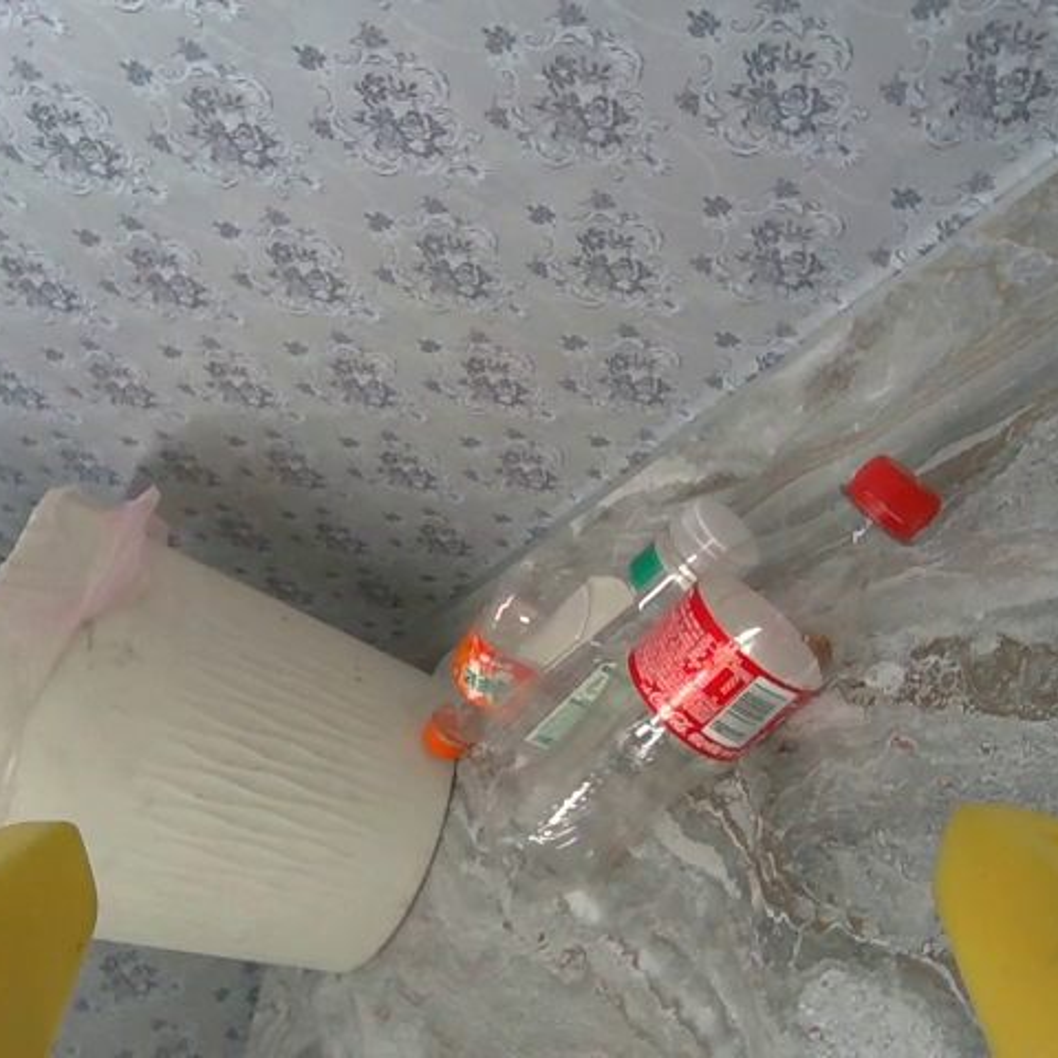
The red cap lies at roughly 12 inches from the camera.
